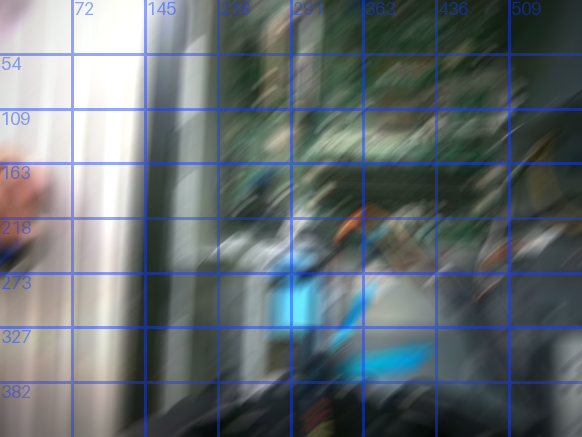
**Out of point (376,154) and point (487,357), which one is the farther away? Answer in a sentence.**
Of point (376,154) and point (487,357), the more distant from the viewpoint is point (376,154).

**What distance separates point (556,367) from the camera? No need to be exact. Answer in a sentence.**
The camera is separated from point (556,367) by 180 millimetres.

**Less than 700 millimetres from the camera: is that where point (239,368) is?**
Yep.

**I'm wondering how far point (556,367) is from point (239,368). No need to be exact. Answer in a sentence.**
Taking depth into account, point (239,368) and point (556,367) are 255 millimetres apart.

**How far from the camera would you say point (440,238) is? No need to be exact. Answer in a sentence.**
The depth of point (440,238) is 329 millimetres.

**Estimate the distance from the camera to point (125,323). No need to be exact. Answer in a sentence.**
Point (125,323) is at a depth of 369 millimetres.

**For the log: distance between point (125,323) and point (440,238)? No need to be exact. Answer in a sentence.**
The actual distance between point (125,323) and point (440,238) is close to 323 millimetres.

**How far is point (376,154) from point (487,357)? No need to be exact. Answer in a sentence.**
A string stretched from point (376,154) to point (487,357) would measure 191 millimetres.

